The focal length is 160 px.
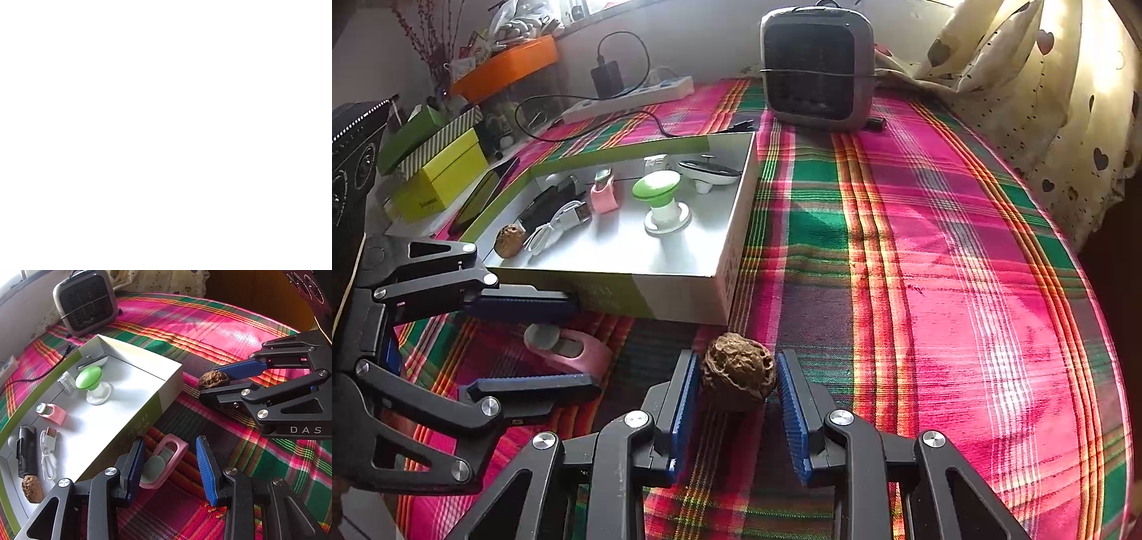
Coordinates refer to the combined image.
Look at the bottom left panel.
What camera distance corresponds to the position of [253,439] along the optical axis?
0.422ft

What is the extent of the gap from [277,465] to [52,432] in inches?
9.11

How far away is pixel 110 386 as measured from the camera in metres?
0.185

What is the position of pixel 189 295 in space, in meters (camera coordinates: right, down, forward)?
(0.131, -0.627, 0.759)

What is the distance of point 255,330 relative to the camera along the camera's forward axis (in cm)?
23.0

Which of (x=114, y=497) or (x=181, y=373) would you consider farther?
(x=181, y=373)

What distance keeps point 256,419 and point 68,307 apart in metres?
0.333

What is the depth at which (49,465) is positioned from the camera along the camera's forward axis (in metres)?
0.132

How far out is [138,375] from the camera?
0.189 metres

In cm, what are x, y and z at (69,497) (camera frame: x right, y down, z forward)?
(-4.6, 4.4, 5.7)

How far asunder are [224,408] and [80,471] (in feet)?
0.471

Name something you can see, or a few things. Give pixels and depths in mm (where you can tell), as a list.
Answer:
- white cable (49, 446)
- green mushroom-shaped stand (91, 381): 151 mm
- grey disc (162, 463): 110 mm
- grey fan heater (87, 300): 231 mm

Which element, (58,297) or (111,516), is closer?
(111,516)

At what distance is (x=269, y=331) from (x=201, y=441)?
25.8cm

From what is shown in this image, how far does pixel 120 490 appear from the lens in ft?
0.230

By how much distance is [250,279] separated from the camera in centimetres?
59.6

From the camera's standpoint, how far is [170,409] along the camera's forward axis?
15.9cm

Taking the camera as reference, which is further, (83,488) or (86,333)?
(86,333)
